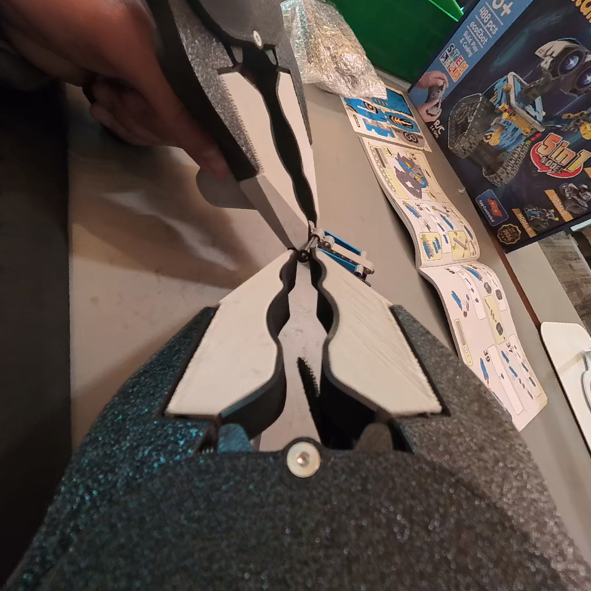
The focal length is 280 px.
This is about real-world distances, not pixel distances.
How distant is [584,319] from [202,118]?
3250 millimetres

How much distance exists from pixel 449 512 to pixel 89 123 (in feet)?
0.858

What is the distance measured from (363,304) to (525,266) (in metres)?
0.486

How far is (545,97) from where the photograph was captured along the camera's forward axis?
0.319m

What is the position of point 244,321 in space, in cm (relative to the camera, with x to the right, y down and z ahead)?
(-1.6, 0.8, 9.0)

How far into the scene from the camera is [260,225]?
22.2 cm

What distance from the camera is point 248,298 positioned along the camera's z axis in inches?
3.92

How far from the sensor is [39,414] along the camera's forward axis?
121 millimetres

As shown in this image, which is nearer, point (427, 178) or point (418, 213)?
point (418, 213)

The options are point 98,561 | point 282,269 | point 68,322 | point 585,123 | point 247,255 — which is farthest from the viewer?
point 585,123

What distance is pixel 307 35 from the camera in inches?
11.63

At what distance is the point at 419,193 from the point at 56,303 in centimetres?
37.0

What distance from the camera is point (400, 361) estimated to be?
75 millimetres

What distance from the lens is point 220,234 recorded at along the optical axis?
0.668ft

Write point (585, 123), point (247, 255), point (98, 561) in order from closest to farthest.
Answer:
point (98, 561) → point (247, 255) → point (585, 123)

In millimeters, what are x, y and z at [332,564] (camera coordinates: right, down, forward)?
(5, 38, 42)

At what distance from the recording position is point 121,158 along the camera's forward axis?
0.188 meters

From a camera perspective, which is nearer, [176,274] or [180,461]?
[180,461]

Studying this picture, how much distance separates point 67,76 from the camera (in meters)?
0.149

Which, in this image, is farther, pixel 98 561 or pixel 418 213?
pixel 418 213

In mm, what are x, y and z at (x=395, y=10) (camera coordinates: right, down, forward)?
(138, -395, 358)

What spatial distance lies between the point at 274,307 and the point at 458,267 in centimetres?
31.1

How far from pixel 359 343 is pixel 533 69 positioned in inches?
18.48
